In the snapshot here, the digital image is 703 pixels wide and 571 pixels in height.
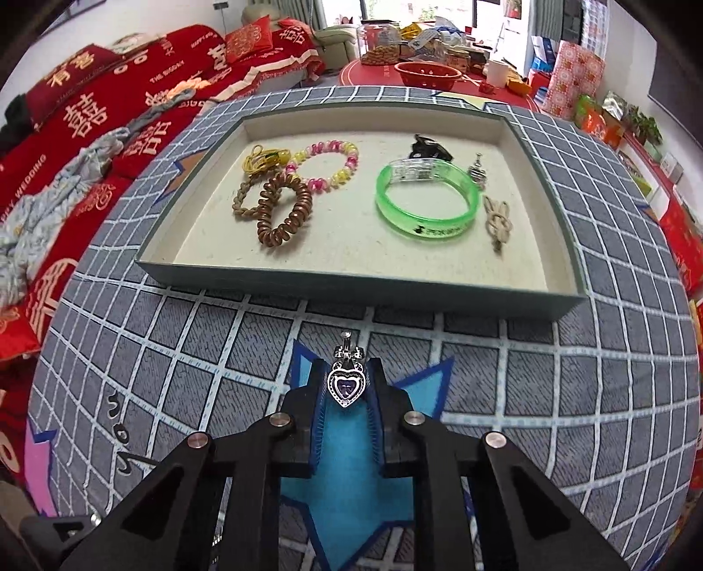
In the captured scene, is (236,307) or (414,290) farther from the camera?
(236,307)

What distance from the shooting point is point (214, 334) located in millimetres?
157

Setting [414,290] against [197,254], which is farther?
[197,254]

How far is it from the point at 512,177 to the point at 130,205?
45.0cm

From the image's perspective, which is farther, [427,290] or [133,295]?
[133,295]

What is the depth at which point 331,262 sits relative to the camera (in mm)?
167

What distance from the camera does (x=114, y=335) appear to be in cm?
16.9

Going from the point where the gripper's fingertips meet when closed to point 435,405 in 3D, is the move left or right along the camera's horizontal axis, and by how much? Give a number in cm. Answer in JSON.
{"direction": "right", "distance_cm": 4.5}

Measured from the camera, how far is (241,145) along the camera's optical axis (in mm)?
257

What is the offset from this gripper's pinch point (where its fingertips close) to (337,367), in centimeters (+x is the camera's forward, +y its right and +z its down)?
(0.0, -0.4, -0.3)

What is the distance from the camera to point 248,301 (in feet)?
0.54

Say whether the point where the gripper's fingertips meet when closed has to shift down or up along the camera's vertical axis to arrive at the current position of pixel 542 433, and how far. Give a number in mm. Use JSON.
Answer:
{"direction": "down", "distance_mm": 35}

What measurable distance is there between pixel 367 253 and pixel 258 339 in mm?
85

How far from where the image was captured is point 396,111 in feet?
0.72

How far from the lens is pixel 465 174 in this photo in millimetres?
173

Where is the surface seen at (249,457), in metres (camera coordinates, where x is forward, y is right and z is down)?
(0.061, -0.025, 0.042)

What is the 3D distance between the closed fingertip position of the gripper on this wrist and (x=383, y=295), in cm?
4.4

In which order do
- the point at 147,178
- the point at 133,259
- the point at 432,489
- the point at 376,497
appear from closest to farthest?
the point at 432,489
the point at 376,497
the point at 133,259
the point at 147,178

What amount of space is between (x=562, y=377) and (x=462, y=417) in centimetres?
7.0

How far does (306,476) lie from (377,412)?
3.3cm

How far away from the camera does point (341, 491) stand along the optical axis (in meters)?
0.11

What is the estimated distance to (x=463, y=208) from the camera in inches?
6.91

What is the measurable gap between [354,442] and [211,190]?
24.7 cm

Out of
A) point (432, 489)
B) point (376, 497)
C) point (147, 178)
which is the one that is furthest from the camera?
point (147, 178)

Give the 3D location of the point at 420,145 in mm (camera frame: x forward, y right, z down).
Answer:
(193, 64, -129)

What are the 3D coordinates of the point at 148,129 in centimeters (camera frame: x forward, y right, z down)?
(72.0, -80.0, -69.9)

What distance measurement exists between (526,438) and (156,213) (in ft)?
1.23
